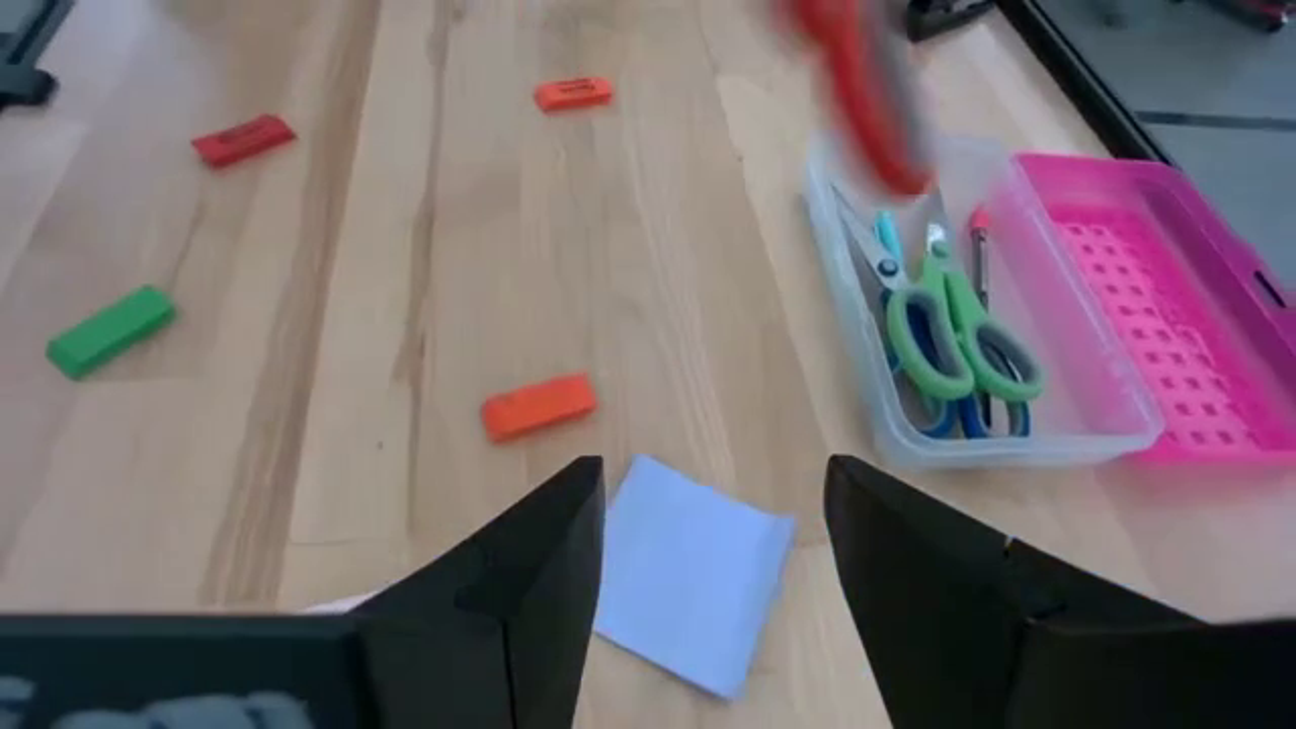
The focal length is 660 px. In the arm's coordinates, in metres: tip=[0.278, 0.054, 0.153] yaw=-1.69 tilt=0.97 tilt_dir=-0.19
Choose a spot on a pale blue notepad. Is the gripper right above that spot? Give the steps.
Pale blue notepad: pixel (695, 547)
Spot straight below the gripper: (630, 667)
Offset right in the image ~ 0.026 m
Offset up in the image ~ 0.046 m
Image right, in the arm's axes = (cos(yaw), sin(yaw)) = (cos(-1.69), sin(-1.69)) = (-0.119, -0.993)
Image up, in the arm's axes = (-sin(yaw), cos(yaw)) = (0.993, -0.119)
Move = offset right * image right + offset up * image up = 0.026 * (-0.119, -0.993) + 0.046 * (0.993, -0.119) = (0.043, -0.031) m
Target = tip + move = (0.278, 0.054) + (0.043, -0.031) = (0.321, 0.023) m
Length of the move = sqrt(0.043**2 + (-0.031)**2) = 0.053 m
Lined up (within 0.02 m)? 0.053 >= 0.02, so no
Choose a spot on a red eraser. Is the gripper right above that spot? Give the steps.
Red eraser: pixel (246, 140)
Spot straight below the gripper: (630, 667)
Offset right in the image ~ -0.223 m
Offset up in the image ~ 0.262 m
Image right, in the arm's axes = (cos(yaw), sin(yaw)) = (cos(-1.69), sin(-1.69)) = (-0.119, -0.993)
Image up, in the arm's axes = (-sin(yaw), cos(yaw)) = (0.993, -0.119)
Move = offset right * image right + offset up * image up = -0.223 * (-0.119, -0.993) + 0.262 * (0.993, -0.119) = (0.287, 0.190) m
Target = tip + move = (0.278, 0.054) + (0.287, 0.190) = (0.565, 0.244) m
Length of the move = sqrt(0.287**2 + 0.190**2) = 0.344 m
Lined up (within 0.02 m)? 0.344 >= 0.02, so no
